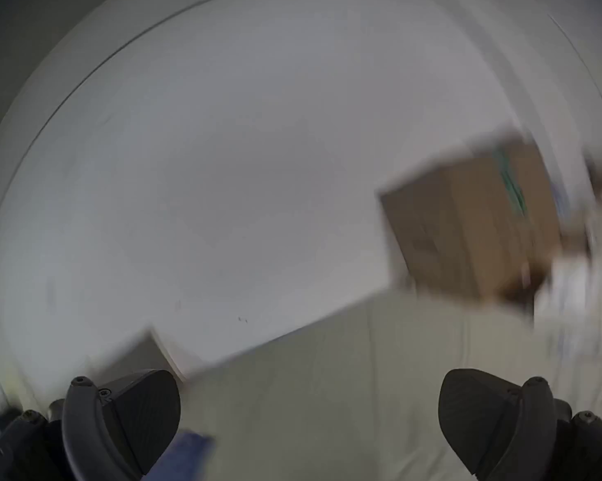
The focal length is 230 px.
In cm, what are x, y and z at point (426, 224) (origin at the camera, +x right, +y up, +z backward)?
(47.2, 6.7, -80.0)

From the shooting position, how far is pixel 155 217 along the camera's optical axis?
1.224 m

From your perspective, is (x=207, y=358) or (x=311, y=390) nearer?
(x=311, y=390)

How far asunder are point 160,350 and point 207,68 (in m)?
1.835

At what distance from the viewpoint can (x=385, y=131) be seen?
1167 mm

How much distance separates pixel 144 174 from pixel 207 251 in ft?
2.233

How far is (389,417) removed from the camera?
14.87 inches

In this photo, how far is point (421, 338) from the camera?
61.5cm

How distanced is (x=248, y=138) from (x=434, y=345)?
1277 mm

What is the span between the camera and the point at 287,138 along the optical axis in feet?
3.917

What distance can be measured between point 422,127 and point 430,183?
2.430ft

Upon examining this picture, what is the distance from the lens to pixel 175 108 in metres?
1.225

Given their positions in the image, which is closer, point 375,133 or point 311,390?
point 311,390

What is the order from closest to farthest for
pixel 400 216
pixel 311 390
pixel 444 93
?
pixel 311 390, pixel 400 216, pixel 444 93

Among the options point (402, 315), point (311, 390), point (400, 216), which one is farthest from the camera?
point (400, 216)

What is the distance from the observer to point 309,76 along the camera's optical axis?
1.183 meters

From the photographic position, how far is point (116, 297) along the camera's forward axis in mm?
1228

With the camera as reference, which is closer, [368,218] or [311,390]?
[311,390]

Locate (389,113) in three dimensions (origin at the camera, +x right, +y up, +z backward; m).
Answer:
(0.500, 0.741, -1.162)

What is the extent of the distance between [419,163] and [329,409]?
1.251 m

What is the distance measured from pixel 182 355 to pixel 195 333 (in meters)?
0.202

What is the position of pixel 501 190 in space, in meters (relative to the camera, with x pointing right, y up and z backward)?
(0.633, 0.180, -0.553)

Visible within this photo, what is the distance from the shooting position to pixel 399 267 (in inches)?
46.44
